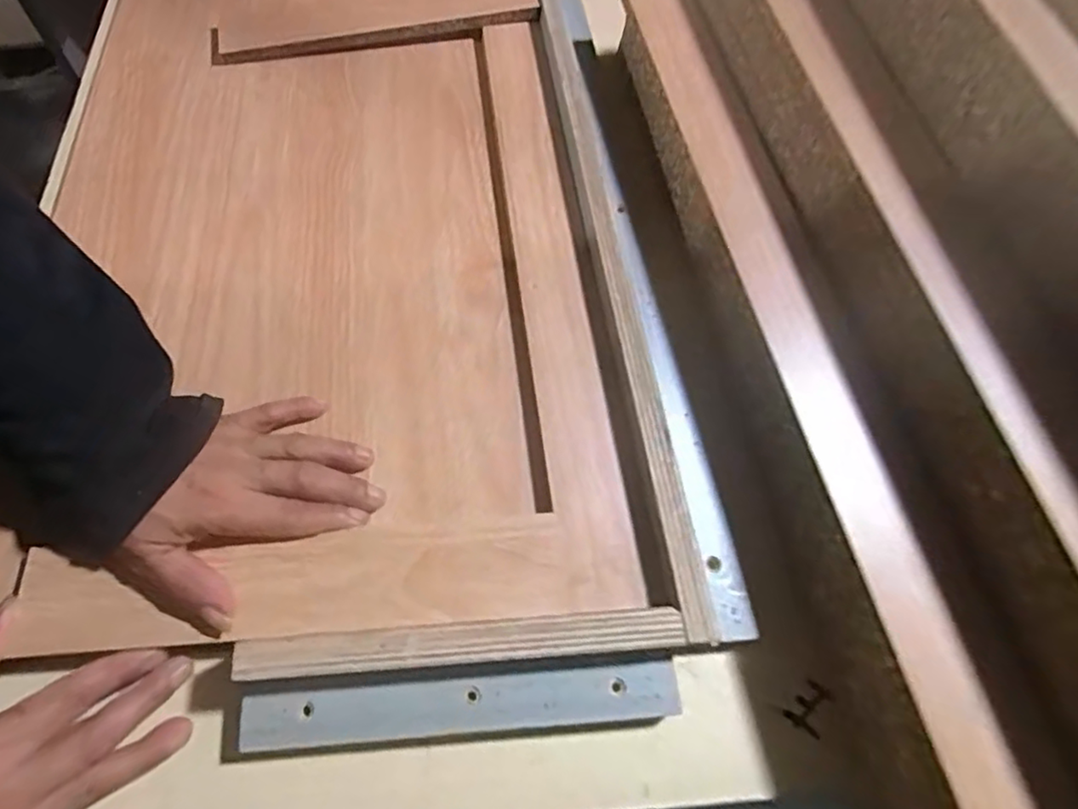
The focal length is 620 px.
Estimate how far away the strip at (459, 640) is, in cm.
31.4
